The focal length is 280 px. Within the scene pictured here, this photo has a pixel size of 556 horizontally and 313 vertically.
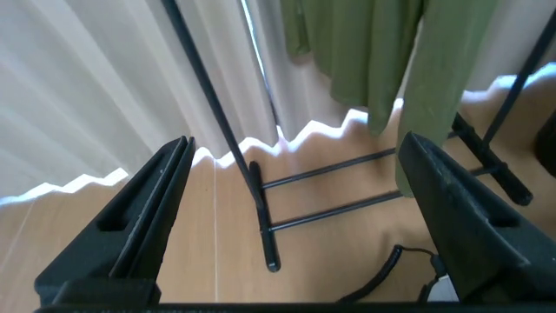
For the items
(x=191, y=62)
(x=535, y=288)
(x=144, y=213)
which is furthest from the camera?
(x=191, y=62)

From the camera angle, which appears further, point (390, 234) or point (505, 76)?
point (505, 76)

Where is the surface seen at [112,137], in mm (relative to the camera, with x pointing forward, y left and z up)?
(995, 569, 54)

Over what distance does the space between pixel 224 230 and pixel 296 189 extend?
28.2 cm

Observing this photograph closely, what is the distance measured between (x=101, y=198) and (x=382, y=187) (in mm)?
1092

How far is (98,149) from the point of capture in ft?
3.36

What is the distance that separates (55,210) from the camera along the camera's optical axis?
116.4 centimetres

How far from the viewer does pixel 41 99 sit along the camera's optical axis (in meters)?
0.83

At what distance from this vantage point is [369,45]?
1.676 feet

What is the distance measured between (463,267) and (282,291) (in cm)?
77.4

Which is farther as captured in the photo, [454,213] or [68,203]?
[68,203]

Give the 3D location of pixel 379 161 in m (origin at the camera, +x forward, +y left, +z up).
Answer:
(0.980, -0.367, -0.028)

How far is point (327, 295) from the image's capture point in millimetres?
767

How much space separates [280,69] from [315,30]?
0.886 ft

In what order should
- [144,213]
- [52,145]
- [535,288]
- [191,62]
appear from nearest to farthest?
[535,288]
[144,213]
[191,62]
[52,145]

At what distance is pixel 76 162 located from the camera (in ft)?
3.52

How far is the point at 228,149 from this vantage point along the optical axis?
1.11 metres

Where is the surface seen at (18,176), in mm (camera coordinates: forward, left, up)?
(1107, 1006, -92)

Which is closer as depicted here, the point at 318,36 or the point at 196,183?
the point at 318,36

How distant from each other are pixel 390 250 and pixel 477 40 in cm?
61.8

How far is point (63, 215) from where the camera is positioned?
114.3 centimetres

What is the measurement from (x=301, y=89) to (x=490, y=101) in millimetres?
718

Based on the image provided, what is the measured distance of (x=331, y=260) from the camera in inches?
32.26
